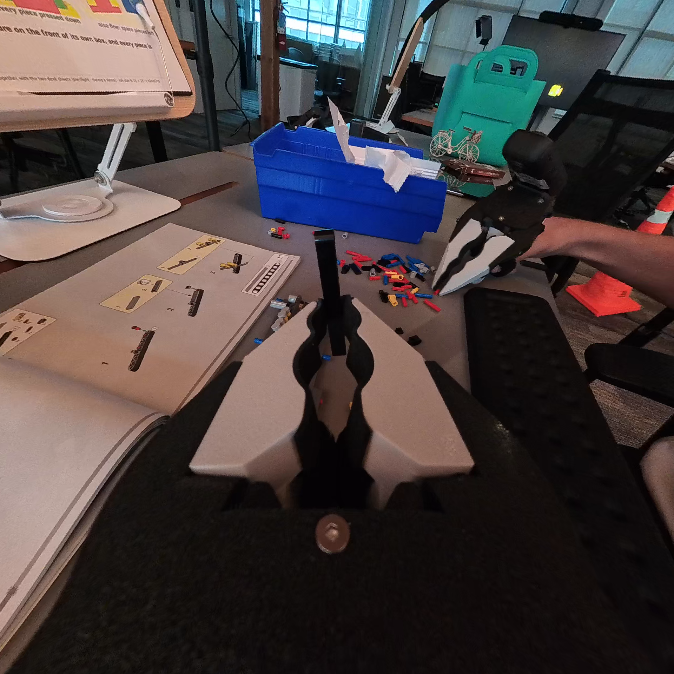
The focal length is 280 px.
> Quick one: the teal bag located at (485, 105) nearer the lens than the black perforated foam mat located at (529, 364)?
no
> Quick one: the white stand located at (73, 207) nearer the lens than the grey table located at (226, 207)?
yes
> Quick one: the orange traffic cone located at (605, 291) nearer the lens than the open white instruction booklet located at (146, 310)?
no
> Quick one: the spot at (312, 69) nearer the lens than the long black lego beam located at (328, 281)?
no
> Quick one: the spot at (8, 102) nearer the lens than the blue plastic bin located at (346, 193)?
yes
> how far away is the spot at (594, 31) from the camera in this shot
approximately 437.2 cm
